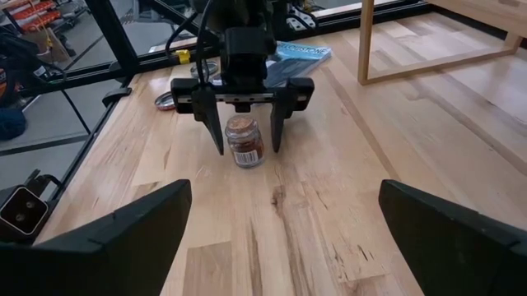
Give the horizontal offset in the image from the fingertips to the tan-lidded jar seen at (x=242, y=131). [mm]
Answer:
34 millimetres to the left.
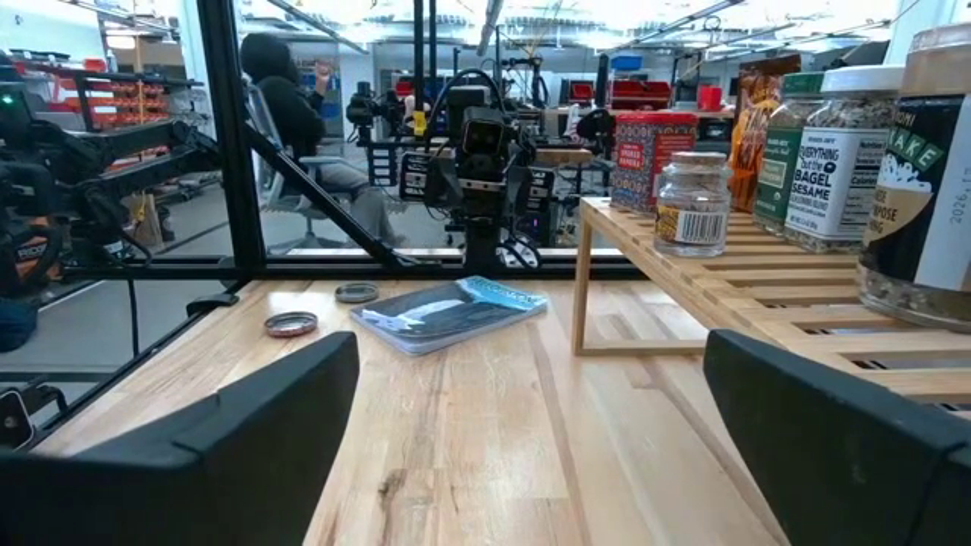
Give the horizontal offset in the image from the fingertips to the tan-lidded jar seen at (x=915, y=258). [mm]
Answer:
158 millimetres to the right.
